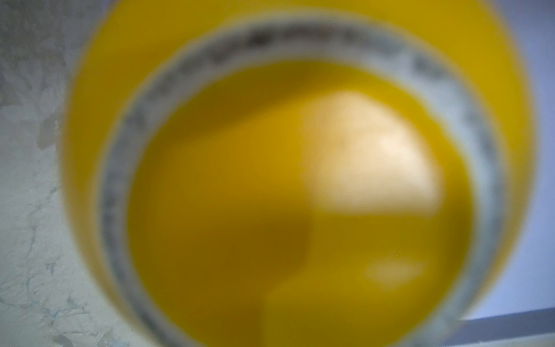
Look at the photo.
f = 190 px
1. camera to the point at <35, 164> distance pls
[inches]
5.2
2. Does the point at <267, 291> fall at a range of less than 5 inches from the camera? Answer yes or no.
yes
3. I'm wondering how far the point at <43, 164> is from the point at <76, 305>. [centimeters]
12.1
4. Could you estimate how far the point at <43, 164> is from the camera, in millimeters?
133
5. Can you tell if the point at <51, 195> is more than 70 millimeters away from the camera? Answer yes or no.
yes
